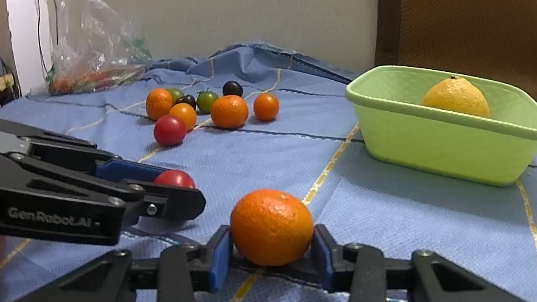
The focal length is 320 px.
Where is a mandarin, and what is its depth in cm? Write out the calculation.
Location: (272, 226)
Edge pixels: (230, 227), (313, 227)
Apparent size = 313 - 230 = 83 px
Actual size ~ 3.5 cm
Depth = focal length * actual size / apparent size = 320 * 3.5 / 83 = 13.5 cm
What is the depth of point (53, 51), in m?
0.55
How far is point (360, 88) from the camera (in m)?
0.28
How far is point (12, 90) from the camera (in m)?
0.67
